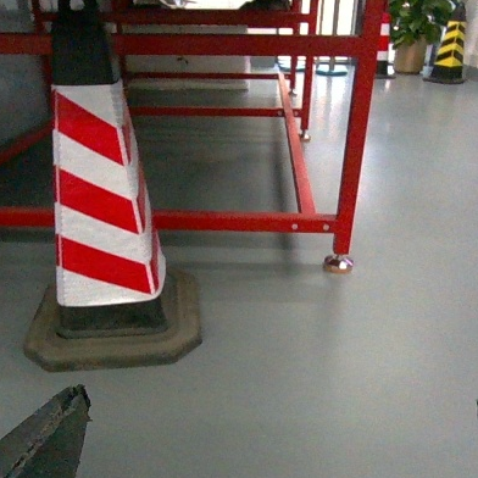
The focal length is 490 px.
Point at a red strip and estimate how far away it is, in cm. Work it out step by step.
Pixel: (81, 126)
Edge pixels: (79, 143), (96, 116)
Apparent span = sqrt((96 - 79)**2 + (143 - 116)**2) = 32 px
Real span ~ 5.6 cm
Depth = focal length * real span / apparent span = 490 * 5.6 / 32 = 85.8 cm
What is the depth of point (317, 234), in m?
1.562
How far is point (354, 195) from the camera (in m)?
1.246
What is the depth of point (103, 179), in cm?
90.3
